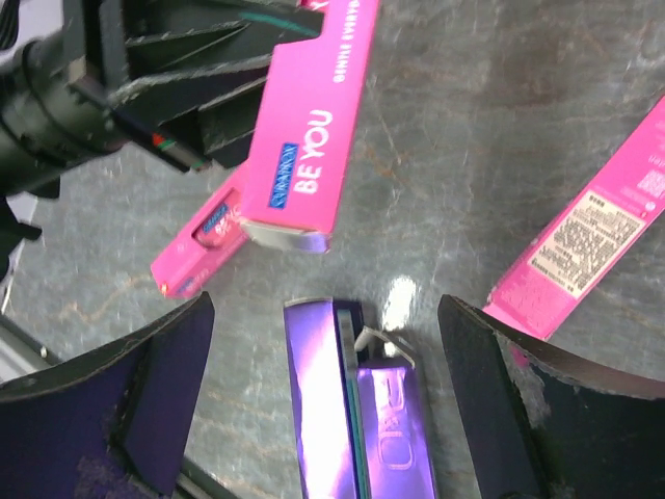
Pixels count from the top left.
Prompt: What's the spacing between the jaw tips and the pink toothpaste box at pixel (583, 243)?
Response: about 168 millimetres

